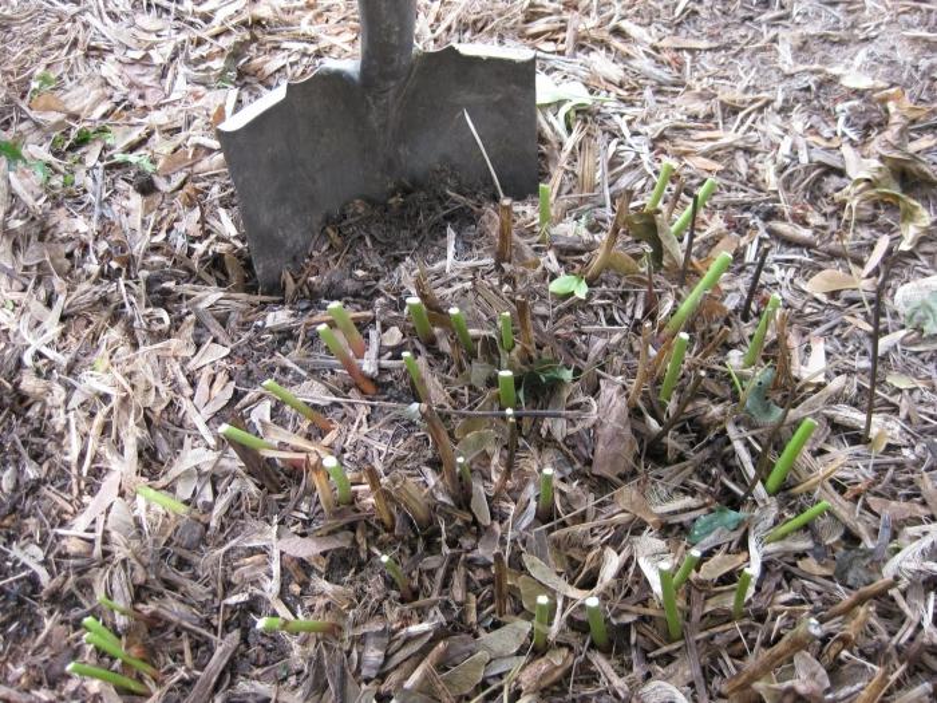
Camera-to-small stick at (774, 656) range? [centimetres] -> I'd say 69.4 cm.
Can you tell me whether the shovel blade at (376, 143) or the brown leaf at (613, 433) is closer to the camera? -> The brown leaf is closer.
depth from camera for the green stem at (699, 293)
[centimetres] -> The camera is 81.5 cm from the green stem at (699, 293).
